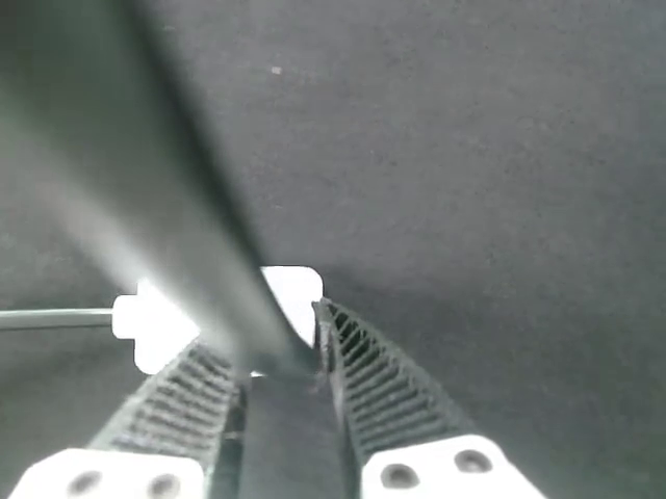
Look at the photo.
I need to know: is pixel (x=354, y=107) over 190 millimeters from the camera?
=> no
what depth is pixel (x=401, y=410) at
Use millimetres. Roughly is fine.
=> 90
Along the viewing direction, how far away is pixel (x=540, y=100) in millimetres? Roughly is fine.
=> 136
